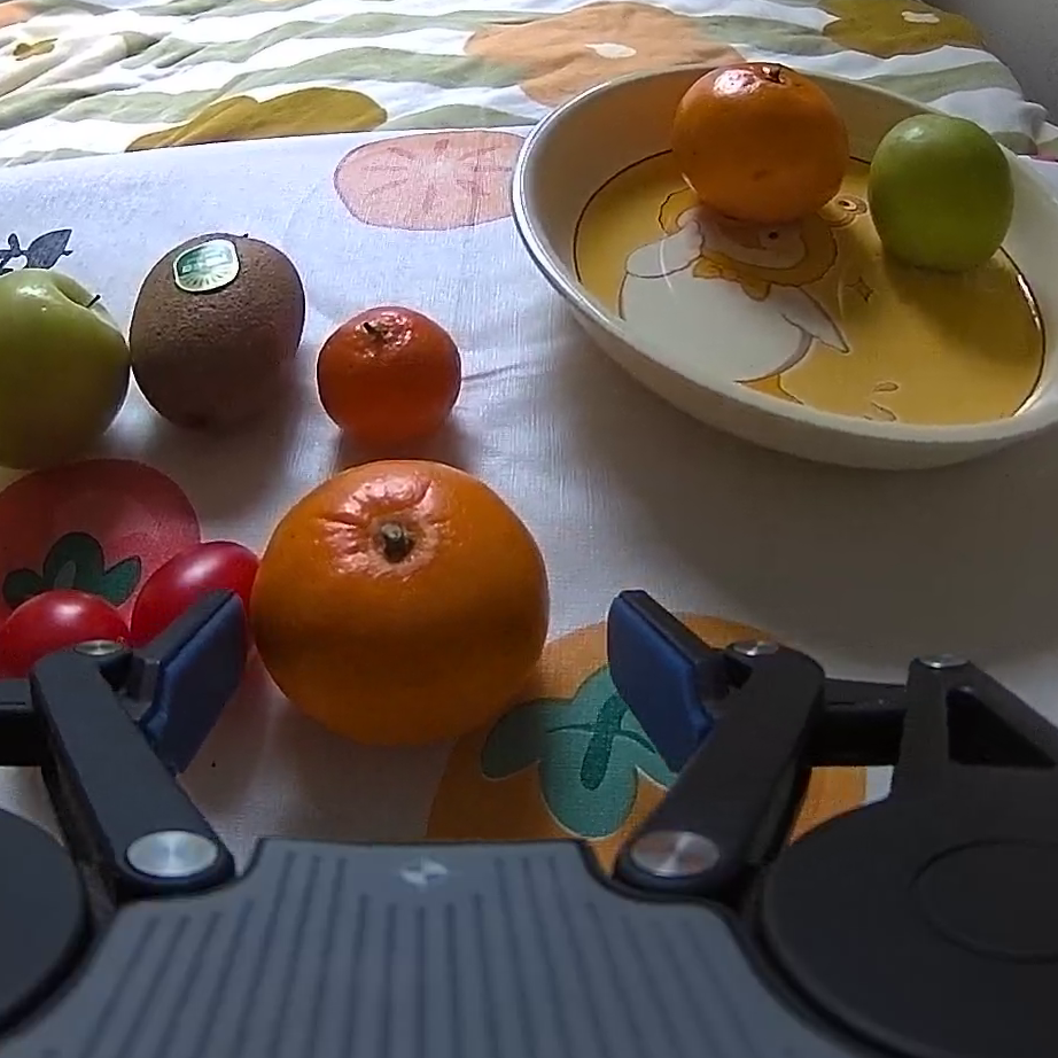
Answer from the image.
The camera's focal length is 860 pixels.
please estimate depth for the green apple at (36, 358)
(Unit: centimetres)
~21 centimetres
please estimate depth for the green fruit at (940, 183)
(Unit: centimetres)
~23 centimetres
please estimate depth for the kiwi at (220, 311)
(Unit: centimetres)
~22 centimetres
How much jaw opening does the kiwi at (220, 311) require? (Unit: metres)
~0.05 metres
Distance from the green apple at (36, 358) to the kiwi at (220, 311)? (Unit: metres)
~0.05 metres
